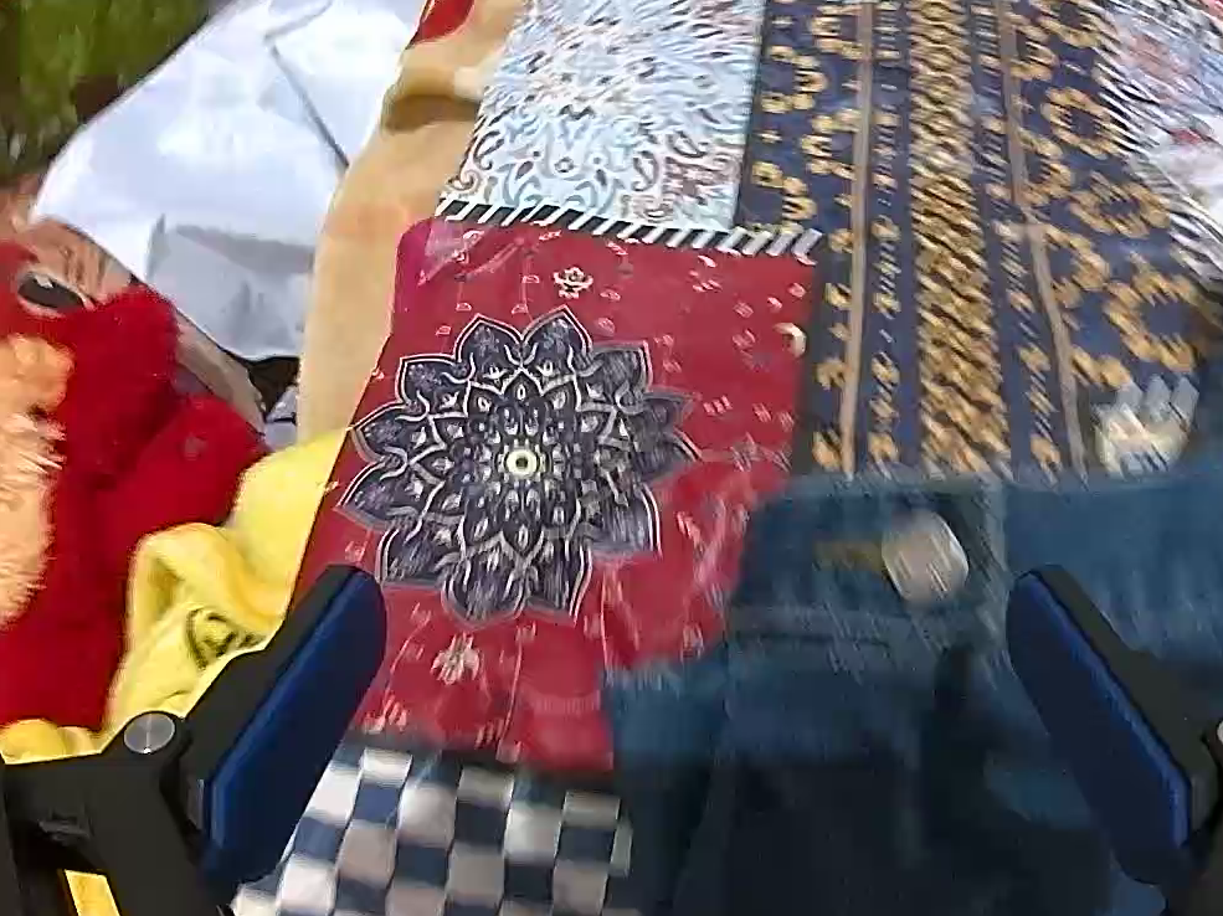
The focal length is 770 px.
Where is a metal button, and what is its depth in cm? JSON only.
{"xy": [924, 557], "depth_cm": 15.4}
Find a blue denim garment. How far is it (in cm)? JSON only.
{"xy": [895, 911], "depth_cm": 13.9}
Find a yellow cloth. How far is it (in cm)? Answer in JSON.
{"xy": [206, 591], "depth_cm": 25.2}
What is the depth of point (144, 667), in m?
0.23
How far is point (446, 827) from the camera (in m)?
0.17
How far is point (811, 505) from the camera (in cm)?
17.2
